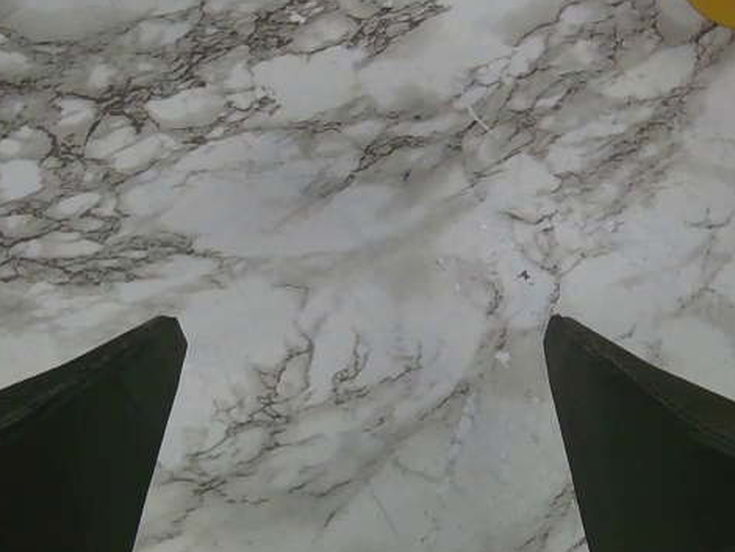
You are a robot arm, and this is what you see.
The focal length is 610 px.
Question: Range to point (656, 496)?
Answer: Maybe 8.9 cm.

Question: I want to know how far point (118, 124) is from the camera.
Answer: Maybe 32.3 cm.

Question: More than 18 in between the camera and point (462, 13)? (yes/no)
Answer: no

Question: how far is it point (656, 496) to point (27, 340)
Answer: About 28.9 cm, straight-line.

